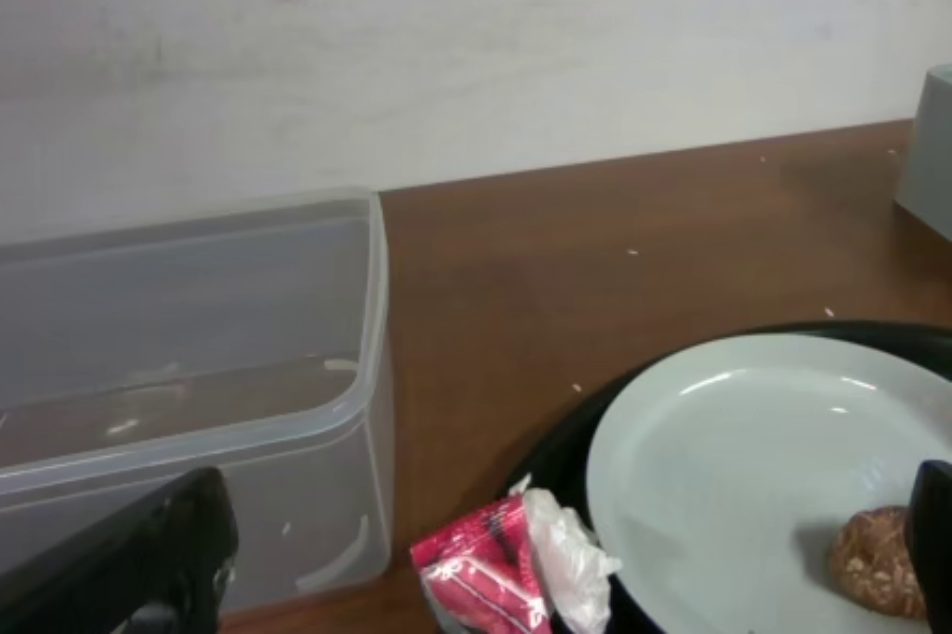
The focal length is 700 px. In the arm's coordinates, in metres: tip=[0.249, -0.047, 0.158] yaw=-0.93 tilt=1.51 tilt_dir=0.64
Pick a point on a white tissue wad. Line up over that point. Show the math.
White tissue wad: pixel (577, 566)
Going straight down, the gripper lands: below the picture
Error right in the picture: about -0.006 m
Error up in the picture: about 0.088 m
Picture right, in the arm's axes = (cos(yaw), sin(yaw)) = (cos(-0.93), sin(-0.93)) = (0.598, -0.802)
Picture up, in the arm's axes = (-sin(yaw), cos(yaw)) = (0.802, 0.598)
Move = error right * picture right + error up * picture up = -0.006 * (0.598, -0.802) + 0.088 * (0.802, 0.598) = (0.067, 0.057) m
Goal = tip + move = (0.249, -0.047) + (0.067, 0.057) = (0.316, 0.010) m
Length of the move = sqrt(0.067^2 + 0.057^2) = 0.088 m
Lined up before the move (within 0.02 m)? 0.088 >= 0.02, so no
